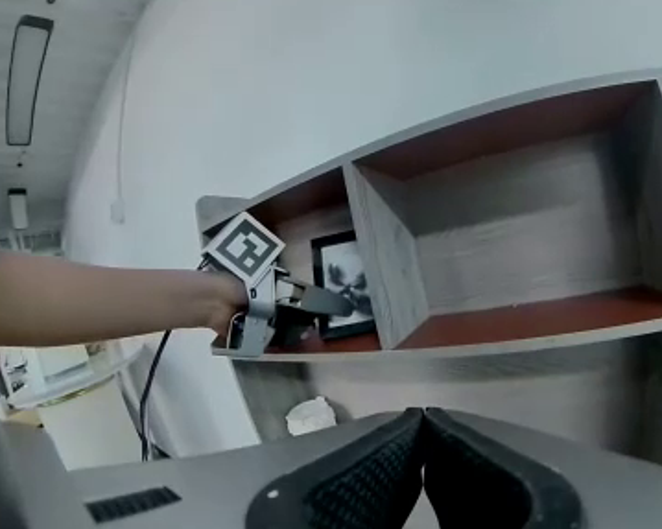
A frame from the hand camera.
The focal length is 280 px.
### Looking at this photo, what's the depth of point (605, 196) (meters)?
0.217 meters

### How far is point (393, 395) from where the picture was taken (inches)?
17.2 inches

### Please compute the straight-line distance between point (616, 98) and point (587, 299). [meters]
0.220 meters

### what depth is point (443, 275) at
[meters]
0.360 meters

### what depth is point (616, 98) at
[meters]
0.139 meters

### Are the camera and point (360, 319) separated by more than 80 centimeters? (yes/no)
no

